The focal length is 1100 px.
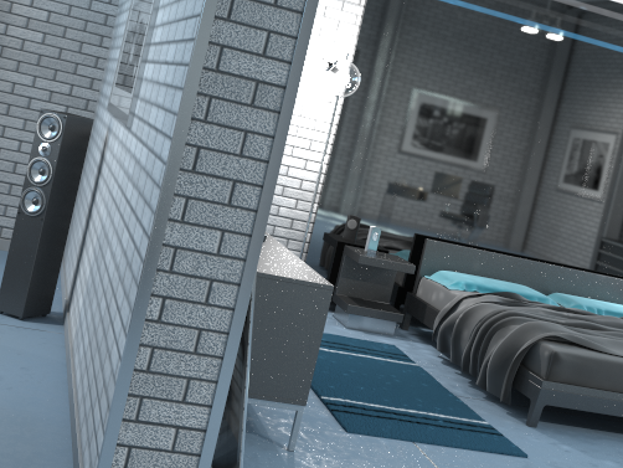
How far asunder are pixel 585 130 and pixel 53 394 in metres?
4.90

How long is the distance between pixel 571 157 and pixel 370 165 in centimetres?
157

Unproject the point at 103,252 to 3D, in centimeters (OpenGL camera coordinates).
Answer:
(-83, -7, -449)

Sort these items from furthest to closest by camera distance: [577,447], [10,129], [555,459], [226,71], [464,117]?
[464,117] > [10,129] > [577,447] > [555,459] > [226,71]

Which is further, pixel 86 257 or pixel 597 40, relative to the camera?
pixel 597 40

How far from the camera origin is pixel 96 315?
4.23 metres

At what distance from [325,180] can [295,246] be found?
536 mm

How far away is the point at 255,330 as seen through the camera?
4323mm

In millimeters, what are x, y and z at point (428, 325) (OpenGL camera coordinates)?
(783, -611, -7328)

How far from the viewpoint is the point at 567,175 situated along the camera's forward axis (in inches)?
319

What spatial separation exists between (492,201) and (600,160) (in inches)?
36.3

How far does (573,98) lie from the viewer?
26.3ft

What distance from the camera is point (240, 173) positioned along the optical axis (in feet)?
10.2

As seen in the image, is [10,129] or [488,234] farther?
[488,234]

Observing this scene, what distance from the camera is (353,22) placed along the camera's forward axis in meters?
7.71

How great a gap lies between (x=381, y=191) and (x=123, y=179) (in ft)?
12.1

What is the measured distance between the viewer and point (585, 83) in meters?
8.02

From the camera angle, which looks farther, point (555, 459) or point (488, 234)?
point (488, 234)

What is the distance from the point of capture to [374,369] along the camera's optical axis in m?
6.24

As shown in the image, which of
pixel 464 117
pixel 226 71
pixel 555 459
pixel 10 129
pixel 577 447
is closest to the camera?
pixel 226 71

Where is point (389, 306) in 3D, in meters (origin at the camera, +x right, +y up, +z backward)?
(0.54, -0.50, -7.67)

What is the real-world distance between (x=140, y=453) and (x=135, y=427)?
8 centimetres

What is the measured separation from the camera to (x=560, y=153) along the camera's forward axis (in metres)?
8.07
